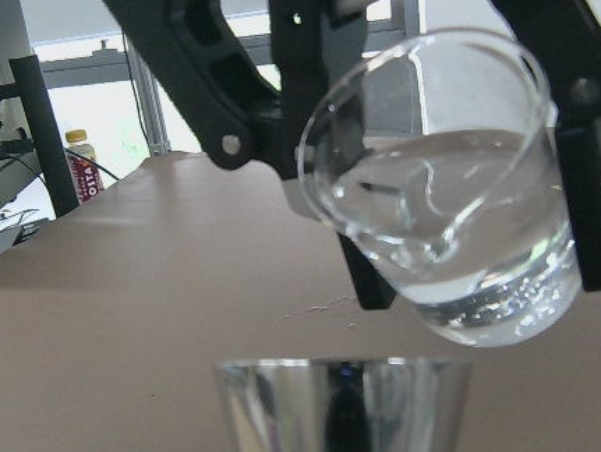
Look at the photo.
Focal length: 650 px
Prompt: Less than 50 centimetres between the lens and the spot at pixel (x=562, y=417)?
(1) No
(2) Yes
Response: 2

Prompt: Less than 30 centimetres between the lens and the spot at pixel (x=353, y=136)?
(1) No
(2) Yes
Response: 2

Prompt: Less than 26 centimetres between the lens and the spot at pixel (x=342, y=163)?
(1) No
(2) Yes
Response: 2

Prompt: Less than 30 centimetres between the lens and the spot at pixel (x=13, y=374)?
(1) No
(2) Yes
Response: 1

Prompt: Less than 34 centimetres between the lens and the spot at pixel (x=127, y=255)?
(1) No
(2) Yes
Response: 1

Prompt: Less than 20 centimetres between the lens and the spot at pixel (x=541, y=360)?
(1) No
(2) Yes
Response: 1

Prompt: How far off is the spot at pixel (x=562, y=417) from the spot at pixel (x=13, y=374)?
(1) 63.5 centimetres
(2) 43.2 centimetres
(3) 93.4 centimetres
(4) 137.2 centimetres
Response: 2

